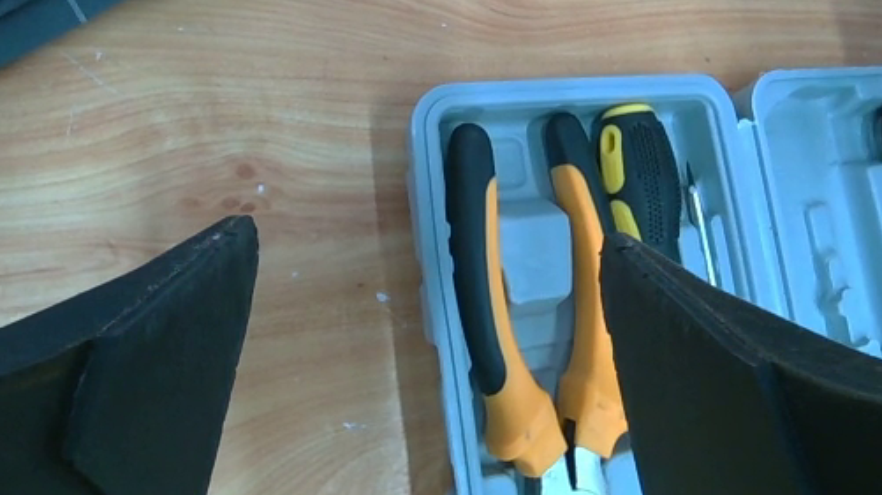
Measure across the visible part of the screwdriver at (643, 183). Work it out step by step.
True span: about 2.6 cm
Edges: (607, 193), (679, 175)
Span in the image = sqrt((679 - 607)^2 + (193 - 175)^2) = 74 px
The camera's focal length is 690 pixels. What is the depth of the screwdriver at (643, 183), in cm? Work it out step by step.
Depth = focal length * true span / span in the image = 690 * 2.6 / 74 = 24.2 cm
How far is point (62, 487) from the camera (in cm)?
7.3
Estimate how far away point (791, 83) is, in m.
0.26
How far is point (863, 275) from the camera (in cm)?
26.4
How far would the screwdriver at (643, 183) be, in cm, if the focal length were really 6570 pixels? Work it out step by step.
Depth = focal length * true span / span in the image = 6570 * 2.6 / 74 = 230.8 cm
